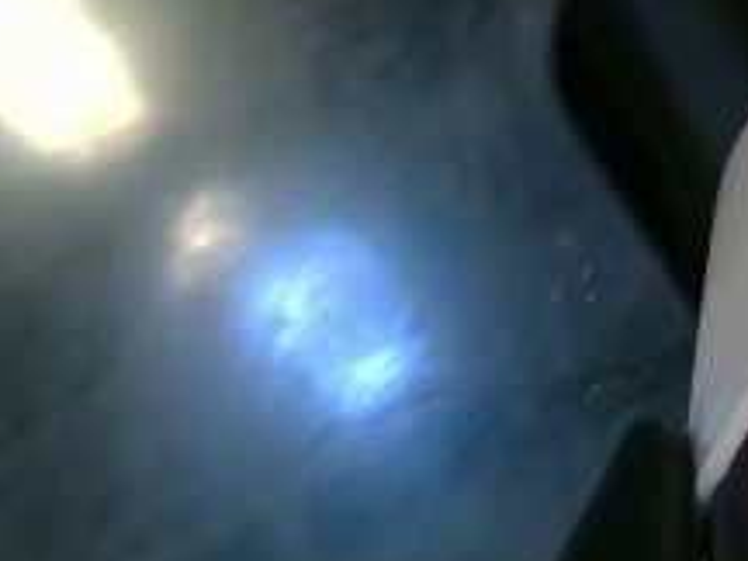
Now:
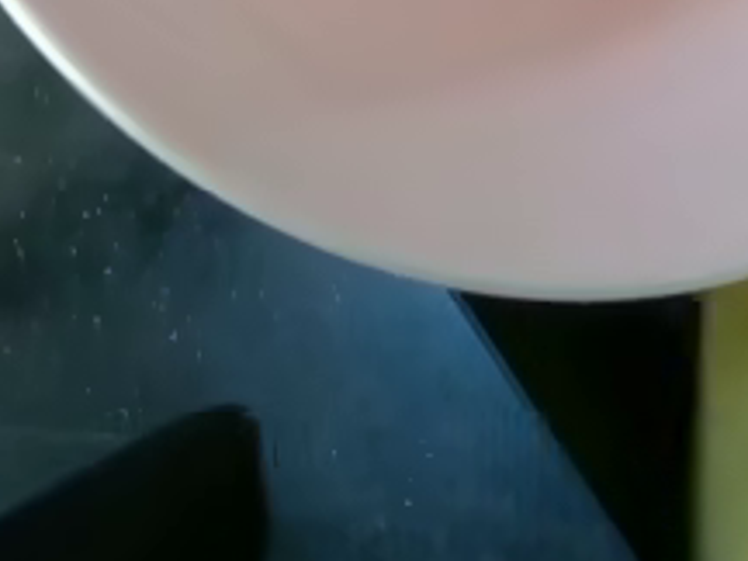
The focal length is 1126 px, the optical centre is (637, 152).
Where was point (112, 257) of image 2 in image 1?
[435, 508]
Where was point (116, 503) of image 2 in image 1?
on the gripper
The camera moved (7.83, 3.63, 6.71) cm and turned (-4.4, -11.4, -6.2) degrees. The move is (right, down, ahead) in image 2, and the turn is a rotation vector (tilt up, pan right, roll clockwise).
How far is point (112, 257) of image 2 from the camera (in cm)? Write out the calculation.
Same point in image 1: (435, 508)
Lens distortion: small
Without the rotation = (435, 508) rotated by (4.4, 11.4, 6.2) degrees = (631, 398)
Shift in x = 631 − 112 = 519 px
Pixels from centre = 631 − 637 = -6 px
Depth = (focal length × move right − pixels from centre × move ahead) ÷ shift = (1126 × 7.83 − (-6) × 6.71) ÷ 519 = (8816.58 − (-40.26)) ÷ 519 = 8856.84 ÷ 519 = 17.1 cm
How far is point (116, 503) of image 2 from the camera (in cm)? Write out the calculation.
Same point in image 1: it moves with the camera, so can't triangulate
Estimated depth ≈ 8.2 cm
